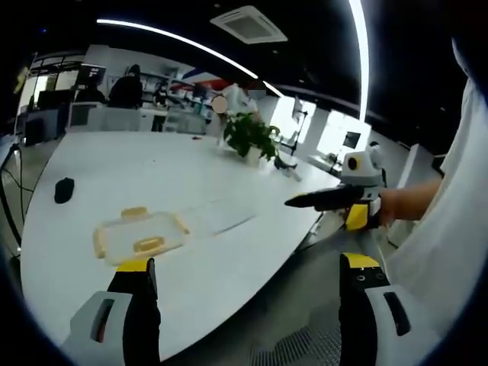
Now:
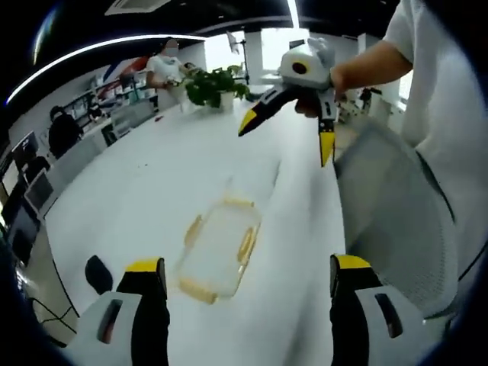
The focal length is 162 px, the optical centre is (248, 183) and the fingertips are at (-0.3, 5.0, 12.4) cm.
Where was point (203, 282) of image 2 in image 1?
[107, 244]
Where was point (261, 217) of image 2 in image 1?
[184, 244]
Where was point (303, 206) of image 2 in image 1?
[228, 262]
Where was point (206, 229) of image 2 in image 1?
[144, 222]
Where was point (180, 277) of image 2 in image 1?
[100, 230]
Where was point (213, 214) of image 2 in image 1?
[157, 216]
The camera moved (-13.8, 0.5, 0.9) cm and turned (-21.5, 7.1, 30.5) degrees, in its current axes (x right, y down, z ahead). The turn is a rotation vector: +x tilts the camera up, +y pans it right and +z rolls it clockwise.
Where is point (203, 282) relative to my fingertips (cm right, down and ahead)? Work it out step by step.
Match in image 1: (107, 244)
Lens distortion: too large to triangulate
Estimated depth ≈ 21.1 cm
Right of the camera ≈ -6.9 cm
Down from the camera ≈ 15.2 cm
Offset = (right, down, depth) − fingertips = (-6.9, 15.2, 21.1) − (-0.3, 5.0, 12.4) = (-6.6, 10.2, 8.7) cm
Is that point where the fingertips would close? no
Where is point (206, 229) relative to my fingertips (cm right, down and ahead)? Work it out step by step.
Match in image 1: (144, 222)
Lens distortion: too large to triangulate
Estimated depth ≈ 28.6 cm
Right of the camera ≈ -7.8 cm
Down from the camera ≈ 8.6 cm
Offset = (right, down, depth) − fingertips = (-7.8, 8.6, 28.6) − (-0.3, 5.0, 12.4) = (-7.5, 3.6, 16.2) cm
Is that point where the fingertips would close? no
